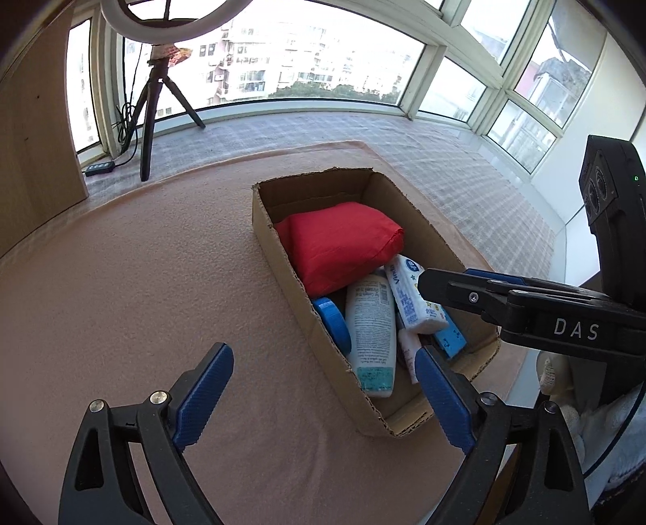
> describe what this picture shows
A wrist camera view of a black gripper with blue pads near an open cardboard box of toiletries and a red pouch on a pinkish cloth, with another robot arm at the right and big windows behind.
> Of the round blue plastic lid at pixel (x=333, y=321) and the pink felt mat at pixel (x=141, y=283), which one is farther from the camera?
The pink felt mat
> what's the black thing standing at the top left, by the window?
It's a tripod.
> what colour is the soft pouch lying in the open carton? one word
Red
